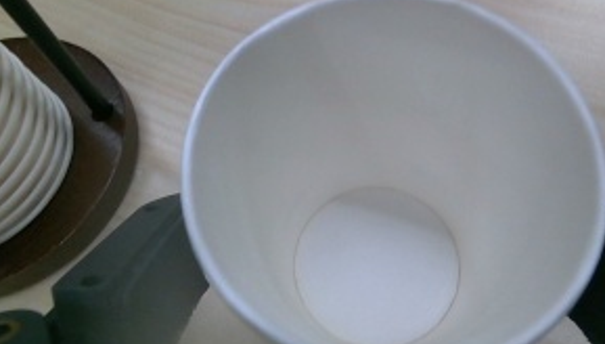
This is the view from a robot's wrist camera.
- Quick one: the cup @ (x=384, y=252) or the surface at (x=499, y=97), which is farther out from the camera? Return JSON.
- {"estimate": "cup @ (x=384, y=252)"}
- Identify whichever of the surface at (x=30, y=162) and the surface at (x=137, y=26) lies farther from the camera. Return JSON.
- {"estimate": "surface at (x=137, y=26)"}
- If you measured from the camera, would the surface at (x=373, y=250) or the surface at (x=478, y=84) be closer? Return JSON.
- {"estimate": "surface at (x=478, y=84)"}
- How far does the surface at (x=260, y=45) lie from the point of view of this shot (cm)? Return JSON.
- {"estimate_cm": 9.7}
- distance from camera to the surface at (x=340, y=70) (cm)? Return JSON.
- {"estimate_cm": 10.1}
